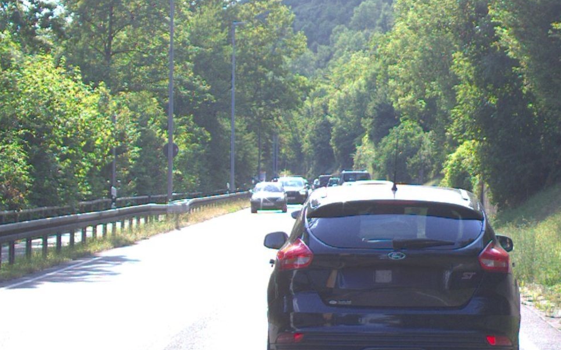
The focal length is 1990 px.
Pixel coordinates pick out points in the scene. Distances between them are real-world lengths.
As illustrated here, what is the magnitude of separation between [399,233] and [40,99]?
1677 inches

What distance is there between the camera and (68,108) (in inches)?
2402

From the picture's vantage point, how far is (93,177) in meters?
65.4

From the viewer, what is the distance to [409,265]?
517 inches

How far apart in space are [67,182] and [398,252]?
47.7m

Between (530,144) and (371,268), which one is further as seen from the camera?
(530,144)

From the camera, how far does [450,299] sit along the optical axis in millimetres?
13124

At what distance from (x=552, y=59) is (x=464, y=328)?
1381 inches

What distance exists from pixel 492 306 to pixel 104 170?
52904mm

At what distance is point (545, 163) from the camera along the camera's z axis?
55644 mm

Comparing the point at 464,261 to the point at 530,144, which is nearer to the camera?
the point at 464,261

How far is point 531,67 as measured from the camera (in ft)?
180

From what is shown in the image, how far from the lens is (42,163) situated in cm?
5523

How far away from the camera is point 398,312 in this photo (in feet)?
43.1

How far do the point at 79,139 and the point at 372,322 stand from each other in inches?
2041

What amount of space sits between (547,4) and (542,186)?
34.8 ft

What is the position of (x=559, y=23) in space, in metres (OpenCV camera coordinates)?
(6.52, -3.54, 46.37)

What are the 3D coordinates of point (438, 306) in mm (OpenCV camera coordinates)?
(1049, 870, 13194)

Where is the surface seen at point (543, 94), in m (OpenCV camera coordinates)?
(7.43, -2.28, 56.02)

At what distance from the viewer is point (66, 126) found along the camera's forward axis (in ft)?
197
